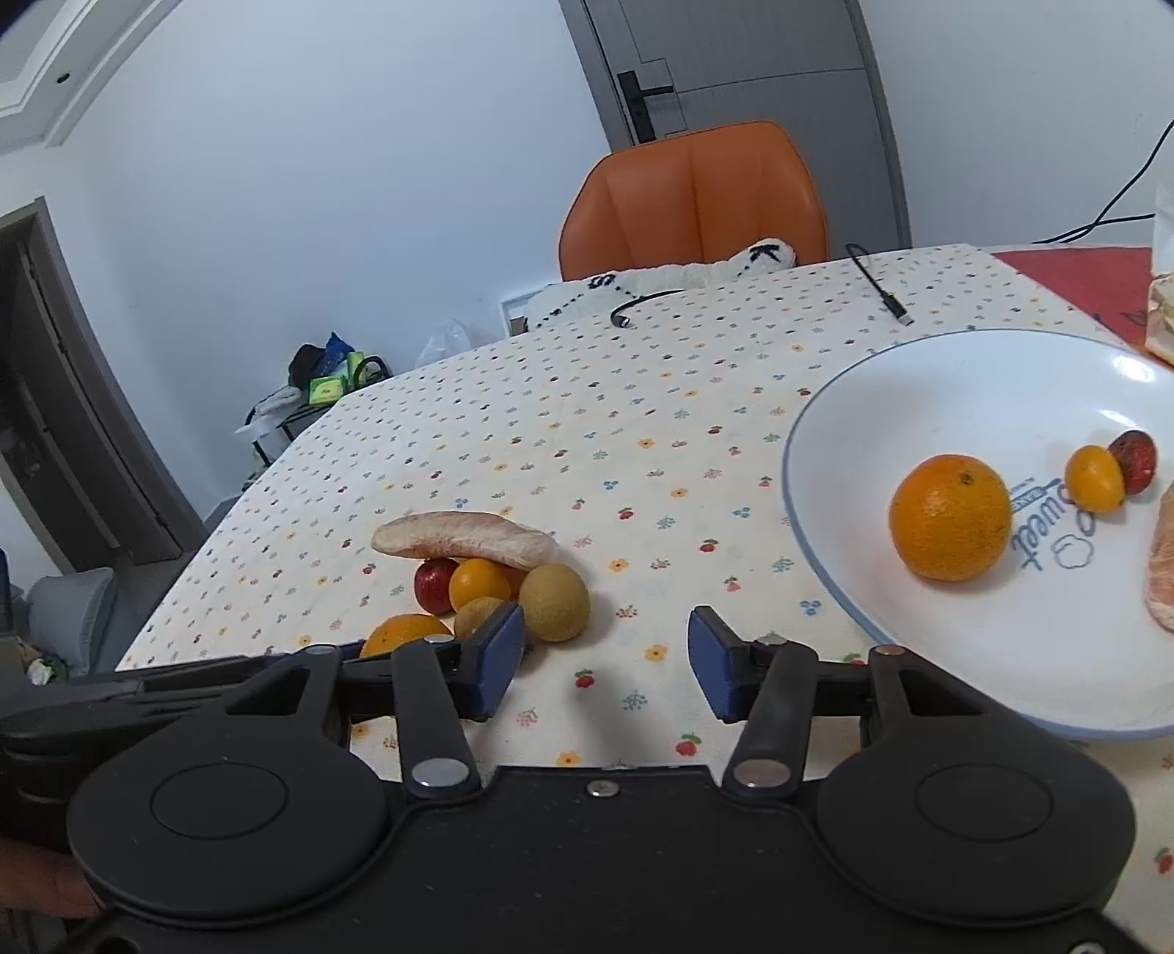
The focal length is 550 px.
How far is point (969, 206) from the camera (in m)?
1.030
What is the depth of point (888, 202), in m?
1.426
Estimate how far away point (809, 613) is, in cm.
17.2
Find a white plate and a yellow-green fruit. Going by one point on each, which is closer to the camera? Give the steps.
White plate: at (1054, 630), depth ≈ 12.3 cm
Yellow-green fruit: at (552, 597), depth ≈ 18.9 cm
Depths: 12.3 < 18.9
Closer: white plate
